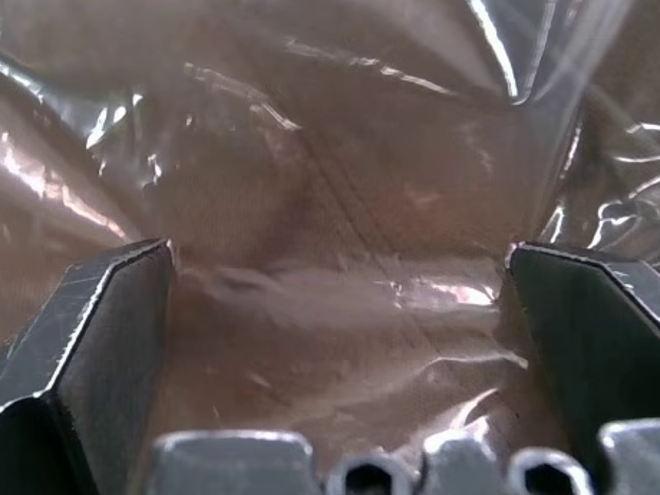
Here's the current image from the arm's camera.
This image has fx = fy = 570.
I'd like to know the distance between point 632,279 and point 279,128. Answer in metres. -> 0.068 metres
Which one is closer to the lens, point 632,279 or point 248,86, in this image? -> Point 632,279
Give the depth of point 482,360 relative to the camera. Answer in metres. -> 0.108 metres
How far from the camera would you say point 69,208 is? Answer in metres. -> 0.104 metres
